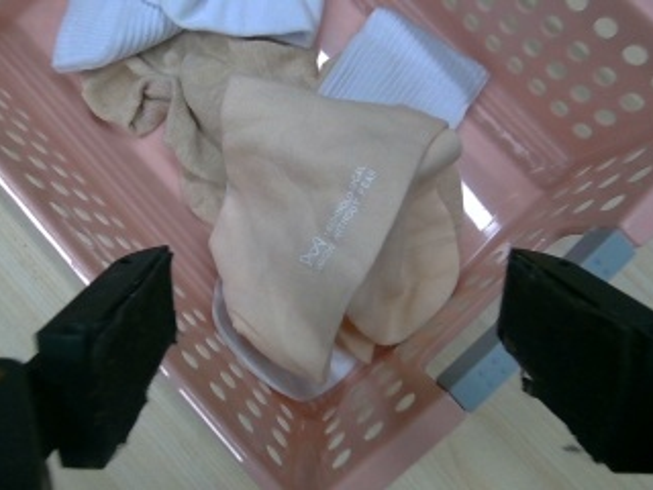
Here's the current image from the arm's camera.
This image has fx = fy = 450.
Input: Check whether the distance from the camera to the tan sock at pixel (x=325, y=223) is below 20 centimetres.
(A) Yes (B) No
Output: A
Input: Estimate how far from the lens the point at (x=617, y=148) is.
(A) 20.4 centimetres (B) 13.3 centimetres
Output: A
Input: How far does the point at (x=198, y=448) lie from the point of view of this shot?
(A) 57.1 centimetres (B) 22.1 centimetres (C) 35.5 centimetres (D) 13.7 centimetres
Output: B
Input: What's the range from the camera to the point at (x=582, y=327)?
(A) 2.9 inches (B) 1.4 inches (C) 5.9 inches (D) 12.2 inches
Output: A
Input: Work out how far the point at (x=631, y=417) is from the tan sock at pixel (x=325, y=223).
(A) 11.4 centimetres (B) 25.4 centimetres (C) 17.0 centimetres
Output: A
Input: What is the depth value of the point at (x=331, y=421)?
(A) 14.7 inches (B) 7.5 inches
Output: B
